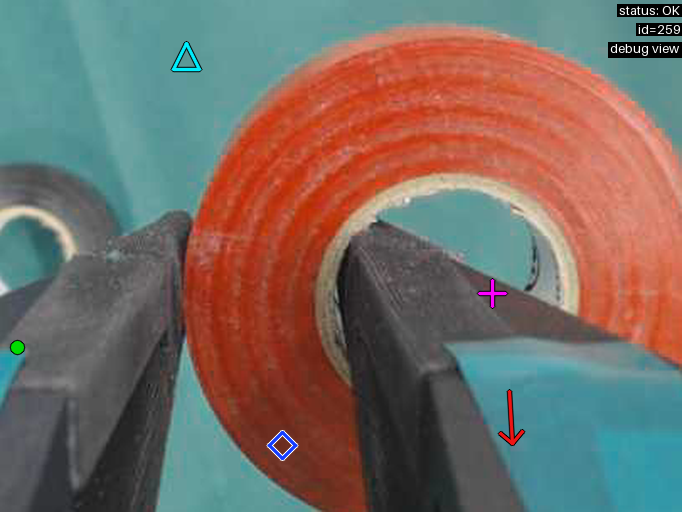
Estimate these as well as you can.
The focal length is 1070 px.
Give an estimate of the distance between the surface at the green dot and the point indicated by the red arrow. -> about 1.7 inches
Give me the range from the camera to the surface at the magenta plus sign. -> about 4.6 inches
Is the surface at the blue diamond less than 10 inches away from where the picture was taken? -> yes
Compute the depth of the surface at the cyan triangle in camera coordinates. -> about 15.0 inches
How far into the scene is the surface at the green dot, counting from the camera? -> about 3.7 inches
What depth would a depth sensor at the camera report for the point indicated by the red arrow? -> about 3.1 inches
